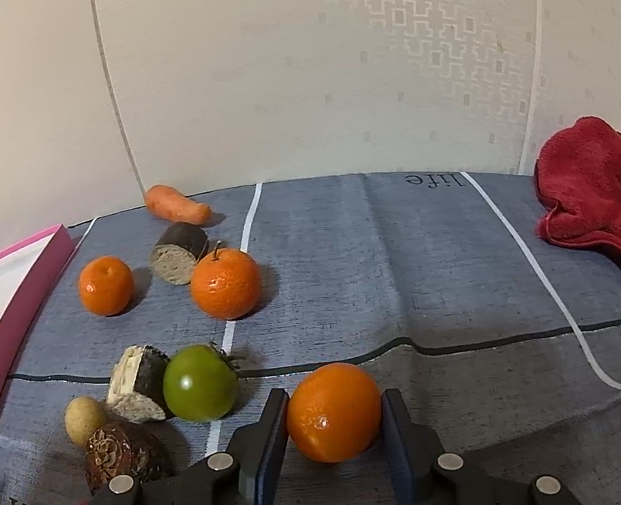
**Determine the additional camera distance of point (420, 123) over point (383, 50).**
3.8 centimeters.

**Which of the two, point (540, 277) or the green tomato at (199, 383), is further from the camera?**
Point (540, 277).

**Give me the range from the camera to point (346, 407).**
9.8 centimeters.

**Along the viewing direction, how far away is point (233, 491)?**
6.4 centimeters.

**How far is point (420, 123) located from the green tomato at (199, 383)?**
27.7 centimeters.

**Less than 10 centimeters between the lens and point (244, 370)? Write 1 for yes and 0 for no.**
0

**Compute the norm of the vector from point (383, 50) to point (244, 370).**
26.5 centimeters.

